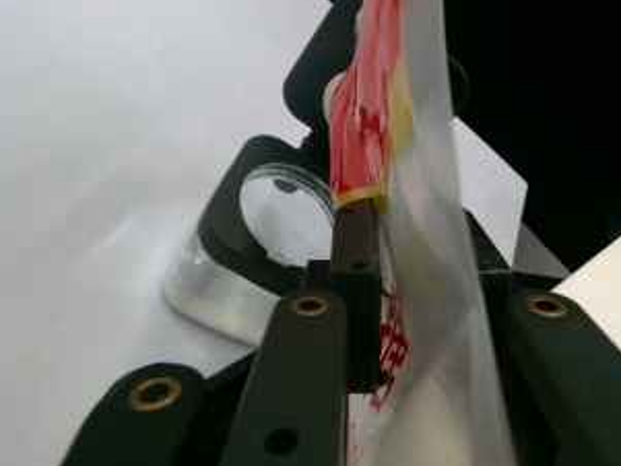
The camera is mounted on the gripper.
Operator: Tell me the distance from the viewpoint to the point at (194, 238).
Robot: approx. 275 millimetres
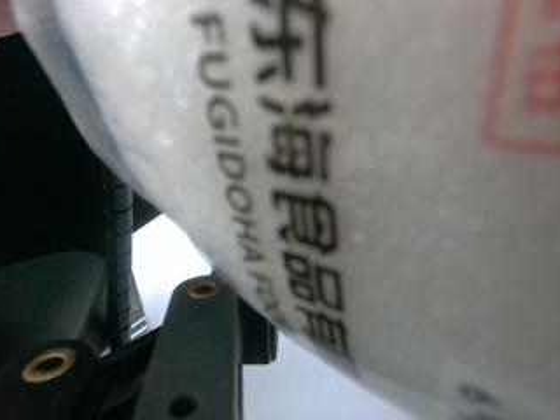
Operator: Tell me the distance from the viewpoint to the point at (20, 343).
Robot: approx. 177 millimetres
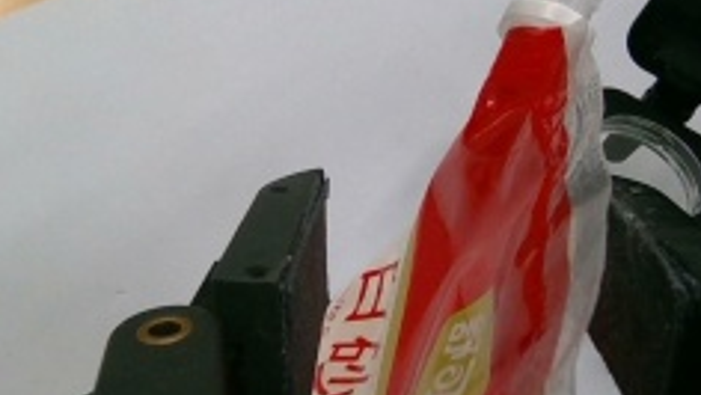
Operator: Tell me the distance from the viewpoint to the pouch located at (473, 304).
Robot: approx. 89 millimetres
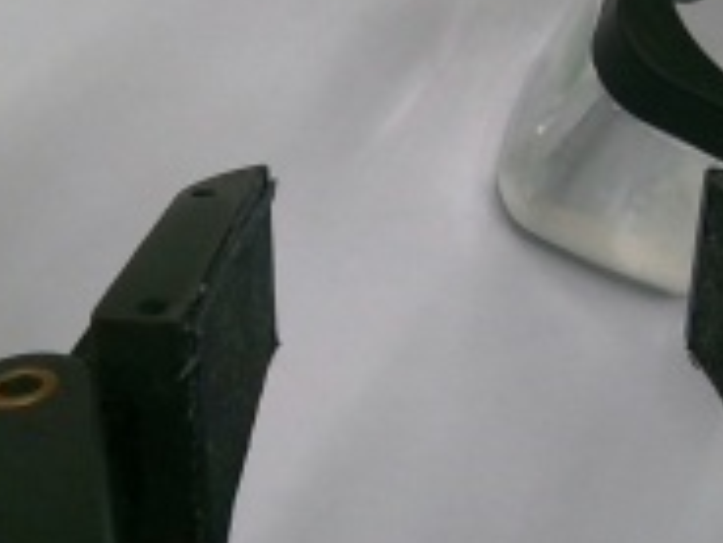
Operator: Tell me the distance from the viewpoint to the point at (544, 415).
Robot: approx. 228 millimetres
